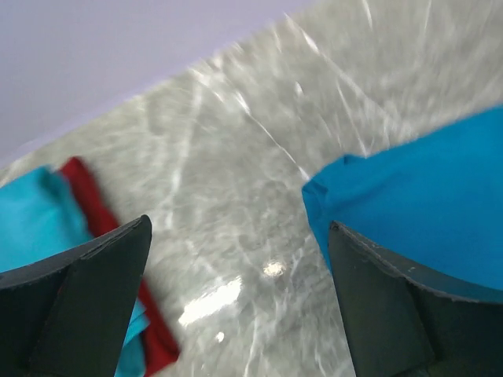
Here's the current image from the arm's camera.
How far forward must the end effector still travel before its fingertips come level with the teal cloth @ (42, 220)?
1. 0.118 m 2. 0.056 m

2

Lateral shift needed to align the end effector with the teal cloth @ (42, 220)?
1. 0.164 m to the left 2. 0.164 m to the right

1

